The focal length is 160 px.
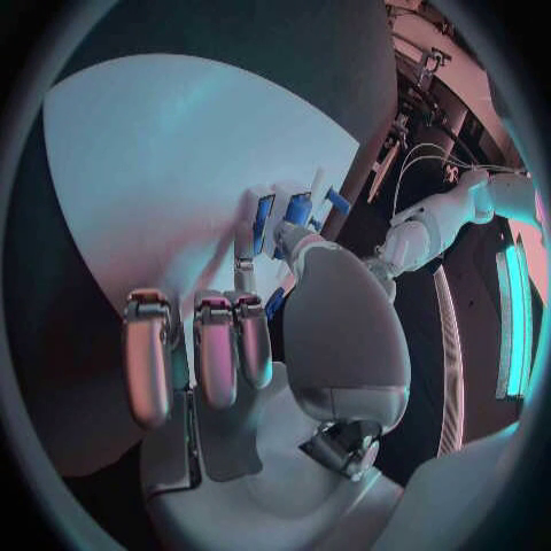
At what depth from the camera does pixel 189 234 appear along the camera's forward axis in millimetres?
95

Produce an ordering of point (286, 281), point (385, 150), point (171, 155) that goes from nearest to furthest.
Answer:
point (171, 155) < point (286, 281) < point (385, 150)

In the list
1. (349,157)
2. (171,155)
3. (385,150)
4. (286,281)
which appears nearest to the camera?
(171,155)

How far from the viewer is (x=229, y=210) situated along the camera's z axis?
0.366ft

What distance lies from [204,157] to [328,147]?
166mm

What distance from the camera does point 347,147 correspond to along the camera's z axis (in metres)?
0.210

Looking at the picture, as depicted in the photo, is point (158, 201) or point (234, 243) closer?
point (158, 201)

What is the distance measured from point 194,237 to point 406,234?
390 mm

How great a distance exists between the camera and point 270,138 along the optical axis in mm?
99

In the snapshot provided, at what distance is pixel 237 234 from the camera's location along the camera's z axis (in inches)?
5.01

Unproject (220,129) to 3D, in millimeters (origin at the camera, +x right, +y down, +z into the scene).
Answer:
(-29, -66, 70)

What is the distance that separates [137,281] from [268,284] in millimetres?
220

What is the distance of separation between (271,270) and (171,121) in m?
0.217

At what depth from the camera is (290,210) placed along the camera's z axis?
138mm

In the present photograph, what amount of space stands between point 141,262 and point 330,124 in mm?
210

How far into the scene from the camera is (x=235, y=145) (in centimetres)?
8.4

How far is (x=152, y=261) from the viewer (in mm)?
80

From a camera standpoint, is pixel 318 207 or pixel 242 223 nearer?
pixel 242 223

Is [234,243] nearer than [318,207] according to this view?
Yes

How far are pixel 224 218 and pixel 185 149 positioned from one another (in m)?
0.053

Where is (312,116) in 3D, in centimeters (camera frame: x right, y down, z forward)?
(3.9, -12.1, 11.5)

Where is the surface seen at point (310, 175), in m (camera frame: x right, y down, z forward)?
(0.047, -0.099, 0.172)

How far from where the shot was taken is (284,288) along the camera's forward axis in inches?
15.89
